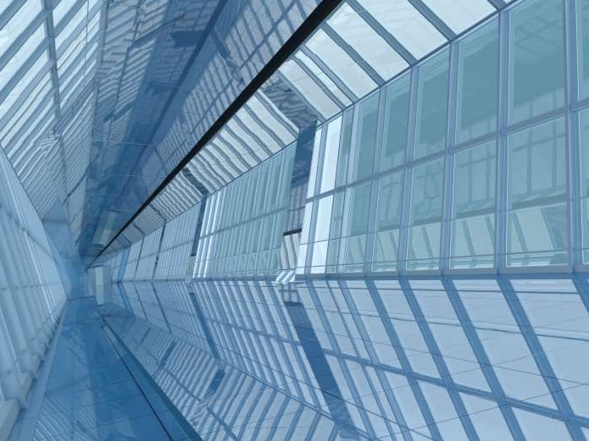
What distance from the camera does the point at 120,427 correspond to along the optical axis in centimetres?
520

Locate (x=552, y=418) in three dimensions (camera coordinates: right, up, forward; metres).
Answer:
(1.17, -0.85, 3.67)

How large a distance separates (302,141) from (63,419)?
16.6 metres

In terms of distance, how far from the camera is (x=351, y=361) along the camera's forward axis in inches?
246

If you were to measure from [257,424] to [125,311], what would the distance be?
53.9 ft

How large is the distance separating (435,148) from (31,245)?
23.5 metres

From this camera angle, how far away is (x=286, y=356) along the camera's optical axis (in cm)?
709

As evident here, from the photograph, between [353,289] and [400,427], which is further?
[353,289]

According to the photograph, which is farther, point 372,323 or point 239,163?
point 239,163

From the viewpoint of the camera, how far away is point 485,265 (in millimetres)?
37305

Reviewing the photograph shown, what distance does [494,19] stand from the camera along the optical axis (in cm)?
1337

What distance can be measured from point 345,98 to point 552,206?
79.8 ft

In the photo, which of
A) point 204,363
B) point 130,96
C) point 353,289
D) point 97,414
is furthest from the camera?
point 353,289

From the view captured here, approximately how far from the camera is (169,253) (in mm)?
57429

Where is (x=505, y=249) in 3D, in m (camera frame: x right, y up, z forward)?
(3.44, -0.44, 12.39)

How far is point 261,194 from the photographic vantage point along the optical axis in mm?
53072

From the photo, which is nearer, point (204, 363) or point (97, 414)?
point (97, 414)

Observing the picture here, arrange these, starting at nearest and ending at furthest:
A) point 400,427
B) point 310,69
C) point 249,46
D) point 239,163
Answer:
point 400,427, point 249,46, point 310,69, point 239,163

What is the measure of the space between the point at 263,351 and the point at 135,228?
152 feet

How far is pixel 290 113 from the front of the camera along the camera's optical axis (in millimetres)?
17649

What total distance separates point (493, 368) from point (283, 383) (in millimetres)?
1539

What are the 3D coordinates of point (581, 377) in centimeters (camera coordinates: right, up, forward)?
(156, -81, 434)

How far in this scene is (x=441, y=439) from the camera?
3.66 metres
